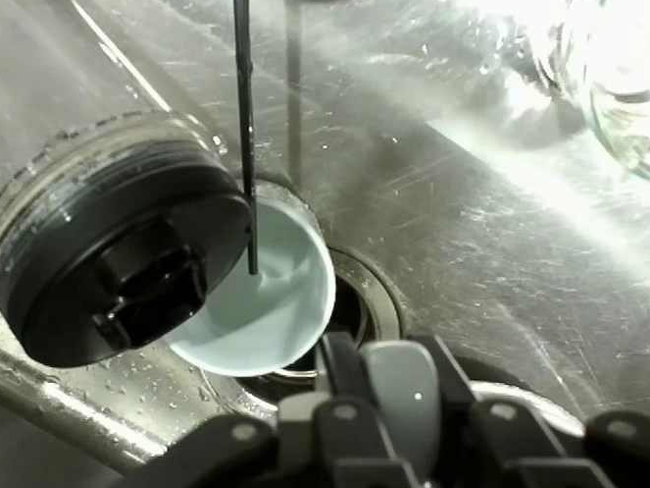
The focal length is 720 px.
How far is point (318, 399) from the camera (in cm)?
13.7
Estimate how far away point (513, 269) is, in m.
0.380
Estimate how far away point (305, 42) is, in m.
0.349
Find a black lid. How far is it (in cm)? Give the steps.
Position in the image: (106, 270)
Edge pixels: (10, 327), (237, 187)
Apparent size = sqrt((237 - 10)**2 + (327 - 187)**2) = 267 px
Real size ~ 9.0 cm
Depth = focal length * real size / apparent size = 720 * 9.0 / 267 = 24.3 cm
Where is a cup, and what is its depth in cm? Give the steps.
Position in the image: (258, 324)
Edge pixels: (221, 374), (313, 217)
Apparent size = sqrt((313 - 221)**2 + (374 - 217)**2) = 182 px
Real size ~ 8.6 cm
Depth = focal length * real size / apparent size = 720 * 8.6 / 182 = 34.0 cm
